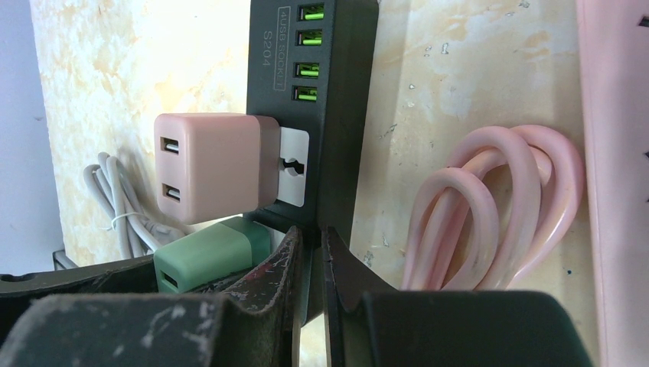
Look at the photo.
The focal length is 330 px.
Using the plug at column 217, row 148 as the baseline, is the pink power strip at column 614, row 21 farther from the camera or closer to it?
Closer
At a 3 centimetres opening, is the plug narrow enough for the gripper fingers? True or false?
False
Tell me the move, in the camera's own directions (left/right, up/down, forward/back), that brings the black power strip at column 311, row 36 to where the plug at column 217, row 148 is.
Left: 3.4 centimetres, down: 4.7 centimetres, back: 1.1 centimetres
When the pink power strip at column 614, row 21 is moved to the black power strip at column 311, row 36, does it go right or left in the photo?
Left
Ignoring left and right, is the pink power strip at column 614, row 21 up or down from the plug in the picture?
Up
